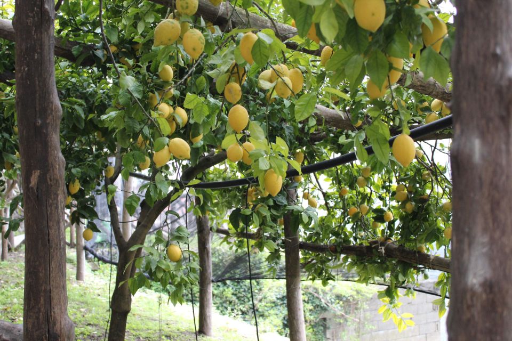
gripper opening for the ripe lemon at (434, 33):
0.2 ft
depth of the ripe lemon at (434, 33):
6.2 ft
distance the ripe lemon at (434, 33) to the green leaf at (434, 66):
0.3 ft
